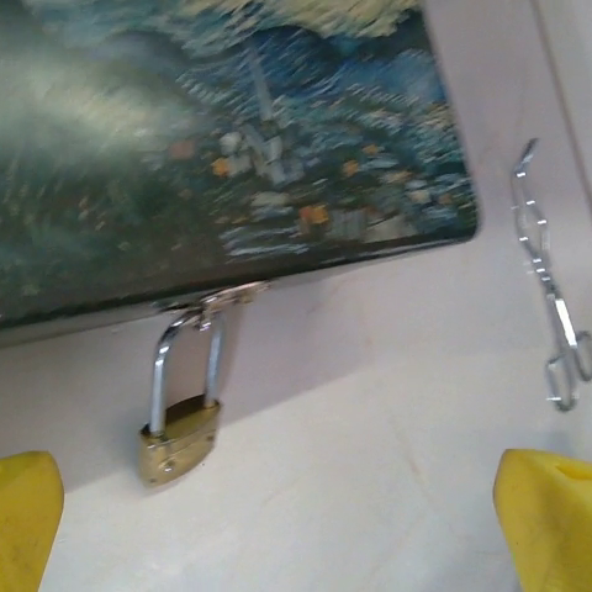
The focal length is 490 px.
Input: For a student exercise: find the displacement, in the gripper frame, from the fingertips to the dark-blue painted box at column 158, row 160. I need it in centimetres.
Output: 3 cm left, 5 cm up and 4 cm forward, gripper frame.
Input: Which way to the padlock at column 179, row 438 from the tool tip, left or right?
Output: Easy: left.
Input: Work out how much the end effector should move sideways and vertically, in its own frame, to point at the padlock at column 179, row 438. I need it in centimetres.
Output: The in-plane displacement from the gripper axis to the padlock at column 179, row 438 amounts to 3 cm left and 4 cm down.
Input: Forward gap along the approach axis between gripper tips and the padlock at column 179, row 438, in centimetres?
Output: Something like 5 cm.
